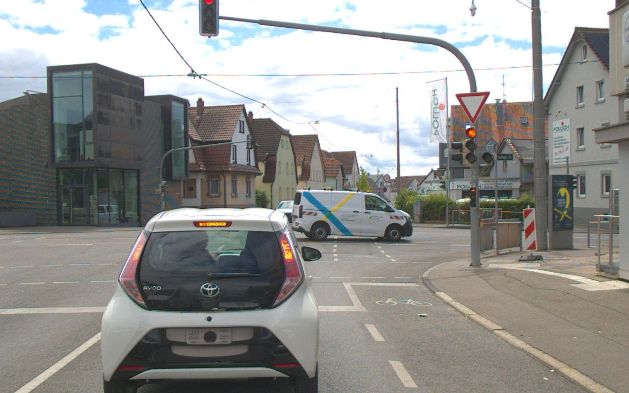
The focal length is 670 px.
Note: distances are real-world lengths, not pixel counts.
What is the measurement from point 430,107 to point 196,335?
5197 centimetres

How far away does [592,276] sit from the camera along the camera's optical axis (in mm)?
12321

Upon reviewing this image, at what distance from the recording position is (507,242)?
71.7ft

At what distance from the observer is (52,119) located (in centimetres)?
4241

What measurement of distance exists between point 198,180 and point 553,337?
55.0m

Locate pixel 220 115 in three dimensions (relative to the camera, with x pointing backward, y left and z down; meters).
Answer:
(-65.11, 9.13, -7.50)

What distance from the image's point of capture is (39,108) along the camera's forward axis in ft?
143

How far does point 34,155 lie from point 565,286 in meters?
39.5

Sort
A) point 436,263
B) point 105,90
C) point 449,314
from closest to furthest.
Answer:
point 449,314
point 436,263
point 105,90

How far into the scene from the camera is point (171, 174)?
51448 millimetres

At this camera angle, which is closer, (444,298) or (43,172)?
(444,298)

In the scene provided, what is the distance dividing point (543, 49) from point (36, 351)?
20761 millimetres

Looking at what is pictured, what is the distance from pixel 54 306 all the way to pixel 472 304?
637 centimetres

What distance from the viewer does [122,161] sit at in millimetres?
44411

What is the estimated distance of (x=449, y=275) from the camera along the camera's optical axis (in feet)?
45.9

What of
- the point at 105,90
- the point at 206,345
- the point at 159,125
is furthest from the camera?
the point at 159,125

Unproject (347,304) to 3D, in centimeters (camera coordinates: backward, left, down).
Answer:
(-1022, -51, 158)

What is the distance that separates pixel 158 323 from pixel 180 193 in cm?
4978

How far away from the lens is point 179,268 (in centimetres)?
481

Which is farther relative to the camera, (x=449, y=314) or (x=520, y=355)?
(x=449, y=314)

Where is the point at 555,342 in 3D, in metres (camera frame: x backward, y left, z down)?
(-7.48, -2.70, 1.56)

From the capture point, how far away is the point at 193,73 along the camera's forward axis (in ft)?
98.1

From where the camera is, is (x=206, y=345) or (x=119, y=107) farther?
(x=119, y=107)
